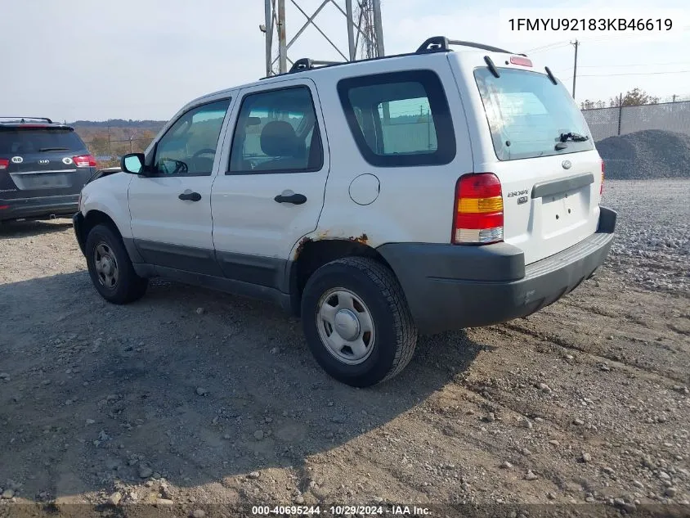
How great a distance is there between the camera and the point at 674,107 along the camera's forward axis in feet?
78.1

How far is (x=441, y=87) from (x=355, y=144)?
2.03 ft

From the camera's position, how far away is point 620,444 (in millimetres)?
2940

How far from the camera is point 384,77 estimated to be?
346 cm

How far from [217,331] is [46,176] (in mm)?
5939

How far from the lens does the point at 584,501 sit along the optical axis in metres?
2.56

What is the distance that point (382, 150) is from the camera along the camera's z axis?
3.42 metres

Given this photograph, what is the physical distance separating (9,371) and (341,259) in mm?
2631

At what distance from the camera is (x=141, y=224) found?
508 centimetres

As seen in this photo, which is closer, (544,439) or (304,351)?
(544,439)

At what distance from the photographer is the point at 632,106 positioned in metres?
24.7

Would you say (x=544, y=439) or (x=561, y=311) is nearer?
(x=544, y=439)

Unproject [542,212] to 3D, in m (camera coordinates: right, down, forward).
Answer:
(1.18, -0.28, 3.42)

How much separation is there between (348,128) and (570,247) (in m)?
1.65

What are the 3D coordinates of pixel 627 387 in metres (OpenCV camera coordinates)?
(1.73, 0.79, 3.51)

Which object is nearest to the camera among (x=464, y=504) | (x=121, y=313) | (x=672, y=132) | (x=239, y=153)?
(x=464, y=504)

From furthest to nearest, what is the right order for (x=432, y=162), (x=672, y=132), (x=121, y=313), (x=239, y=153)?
(x=672, y=132), (x=121, y=313), (x=239, y=153), (x=432, y=162)

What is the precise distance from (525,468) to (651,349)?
5.75ft

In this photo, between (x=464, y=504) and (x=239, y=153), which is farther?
(x=239, y=153)

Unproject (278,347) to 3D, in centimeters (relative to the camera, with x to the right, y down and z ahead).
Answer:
(-52, 69, 445)

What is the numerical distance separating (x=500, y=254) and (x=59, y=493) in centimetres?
253

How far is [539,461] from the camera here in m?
2.87

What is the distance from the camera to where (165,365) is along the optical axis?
424 centimetres
